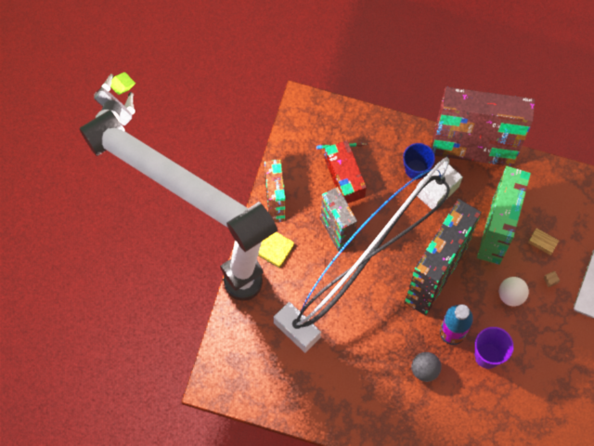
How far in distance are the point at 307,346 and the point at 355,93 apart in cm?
130.7

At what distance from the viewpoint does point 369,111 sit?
3.366m

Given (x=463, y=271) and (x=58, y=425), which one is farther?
(x=58, y=425)

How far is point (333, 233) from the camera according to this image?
10.499 feet

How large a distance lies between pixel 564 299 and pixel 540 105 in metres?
1.152

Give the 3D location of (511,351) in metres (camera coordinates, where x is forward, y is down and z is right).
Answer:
(3.074, 0.283, 0.473)

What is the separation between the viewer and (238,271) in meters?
3.017

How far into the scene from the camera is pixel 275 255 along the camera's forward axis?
126.77 inches

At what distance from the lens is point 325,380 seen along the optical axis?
3158 millimetres

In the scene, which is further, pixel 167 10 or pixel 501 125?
pixel 167 10

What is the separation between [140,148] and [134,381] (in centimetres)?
131.4

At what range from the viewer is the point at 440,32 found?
4310mm

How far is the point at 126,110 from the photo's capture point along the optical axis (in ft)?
9.945

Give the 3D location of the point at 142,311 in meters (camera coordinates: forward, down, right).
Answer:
(4.025, 0.256, -0.446)

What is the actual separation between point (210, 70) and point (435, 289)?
1.518 m

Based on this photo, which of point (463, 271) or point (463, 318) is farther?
point (463, 271)

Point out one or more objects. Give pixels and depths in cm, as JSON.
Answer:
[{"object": "box", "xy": [338, 218], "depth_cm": 309.0}]

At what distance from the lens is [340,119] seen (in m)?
3.359
